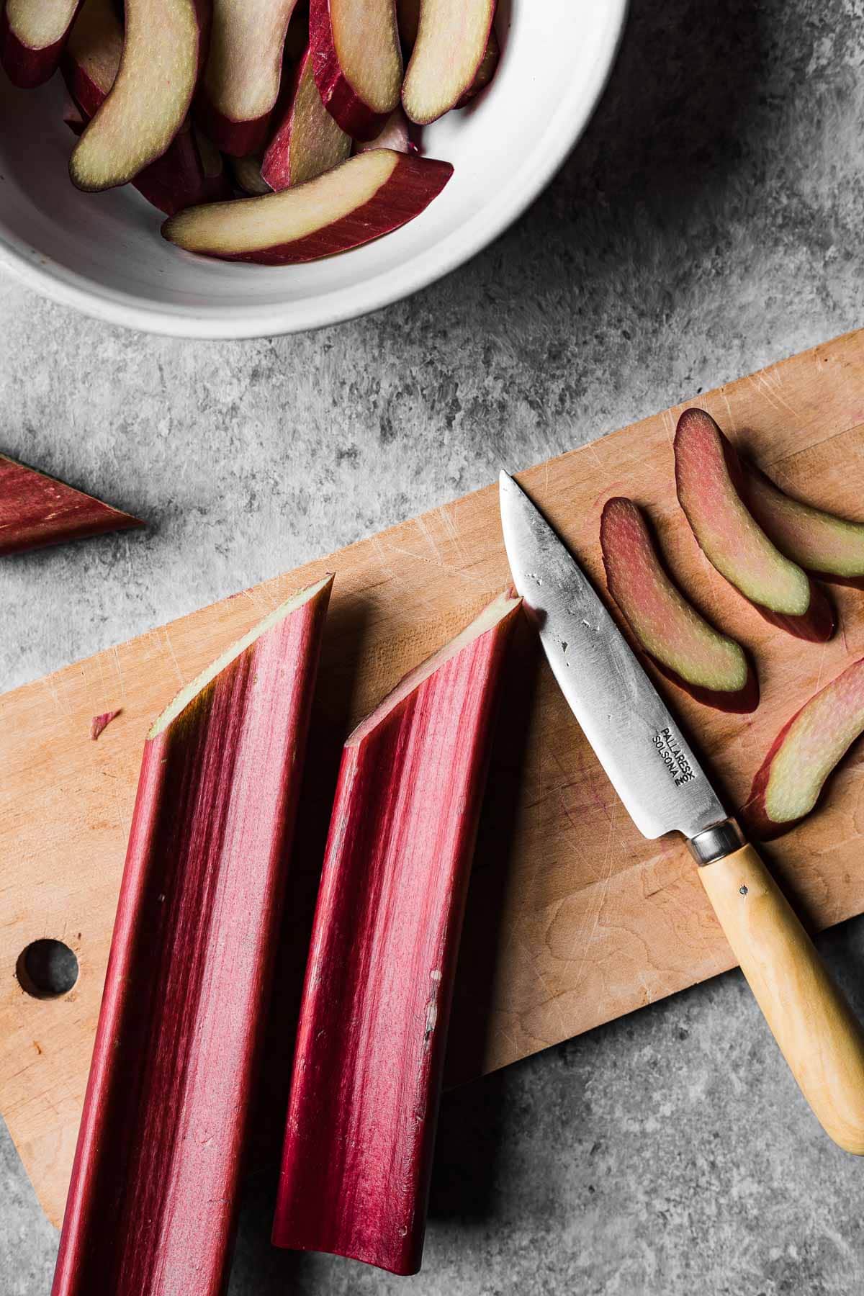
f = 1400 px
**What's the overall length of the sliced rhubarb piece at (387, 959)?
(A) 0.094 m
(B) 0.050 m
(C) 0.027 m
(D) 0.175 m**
(D)

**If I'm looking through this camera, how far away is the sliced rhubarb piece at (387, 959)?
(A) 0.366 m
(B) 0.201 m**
(A)

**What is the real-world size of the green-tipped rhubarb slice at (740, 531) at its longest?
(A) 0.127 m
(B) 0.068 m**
(B)

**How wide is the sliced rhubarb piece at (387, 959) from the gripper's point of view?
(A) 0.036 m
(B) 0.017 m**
(A)

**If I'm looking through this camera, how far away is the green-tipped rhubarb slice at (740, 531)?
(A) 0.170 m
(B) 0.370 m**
(B)

